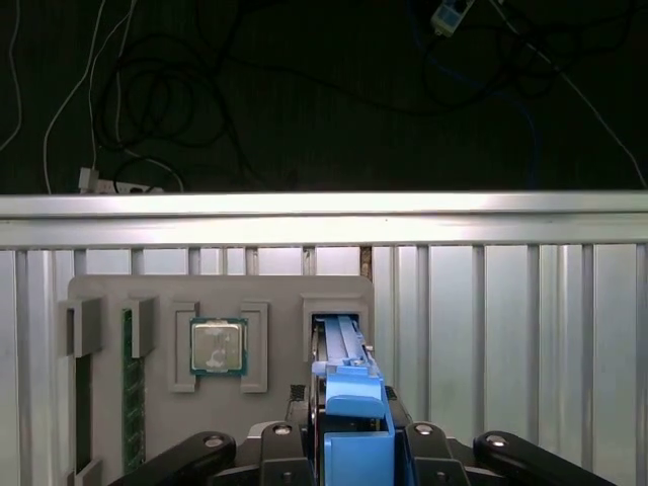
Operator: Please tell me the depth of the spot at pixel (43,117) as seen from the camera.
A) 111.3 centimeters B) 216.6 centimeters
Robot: A)
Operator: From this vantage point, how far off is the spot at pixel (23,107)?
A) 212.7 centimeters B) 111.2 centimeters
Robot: B)
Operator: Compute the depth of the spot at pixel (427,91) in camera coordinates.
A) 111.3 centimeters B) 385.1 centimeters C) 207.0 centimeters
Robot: A)
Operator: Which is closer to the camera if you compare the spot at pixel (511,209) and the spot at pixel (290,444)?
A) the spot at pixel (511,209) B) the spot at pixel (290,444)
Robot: B)
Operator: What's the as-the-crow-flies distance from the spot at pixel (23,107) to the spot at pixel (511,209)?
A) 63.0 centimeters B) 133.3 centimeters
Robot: B)
